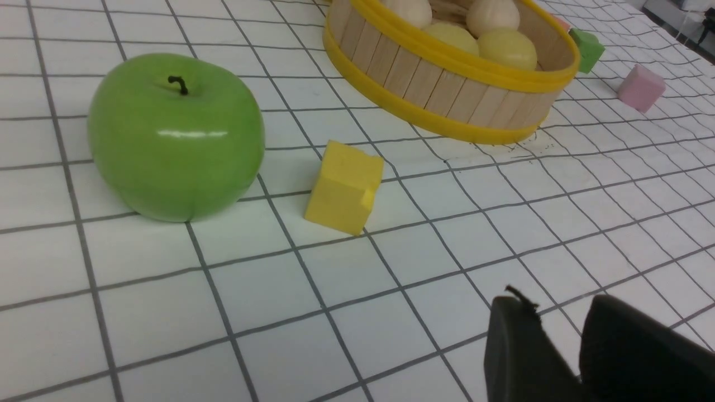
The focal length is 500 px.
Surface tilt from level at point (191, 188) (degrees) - 87°
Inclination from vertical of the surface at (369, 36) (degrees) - 2°
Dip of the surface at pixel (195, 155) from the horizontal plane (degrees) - 63°
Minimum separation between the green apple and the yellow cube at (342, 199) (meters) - 0.03m
